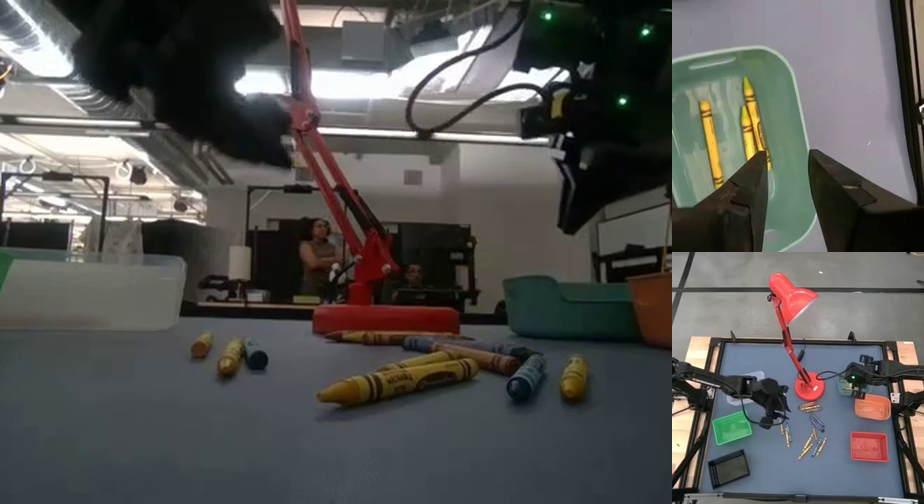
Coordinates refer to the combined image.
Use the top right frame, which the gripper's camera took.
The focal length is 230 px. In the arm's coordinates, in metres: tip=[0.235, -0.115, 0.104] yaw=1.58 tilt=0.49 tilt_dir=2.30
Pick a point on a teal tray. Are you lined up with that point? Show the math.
Teal tray: pixel (790, 118)
Where the gripper would land: (733, 142)
Offset right in the picture ≈ 0.035 m
Offset up in the picture ≈ 0.022 m
Picture right, in the arm's axes = (cos(yaw), sin(yaw)) = (cos(1.58), sin(1.58)) = (-0.009, 1.000)
Picture up, in the arm's axes = (-sin(yaw), cos(yaw)) = (-1.000, -0.009)
Move = offset right * picture right + offset up * picture up = 0.035 * (-0.009, 1.000) + 0.022 * (-1.000, -0.009) = (-0.022, 0.035) m
Target = tip + move = (0.235, -0.115) + (-0.022, 0.035) = (0.213, -0.080) m
Distance to move = sqrt((-0.022)^2 + 0.035^2) = 0.041 m
Lined up (within 0.02 m)? 0.041 >= 0.02, so no
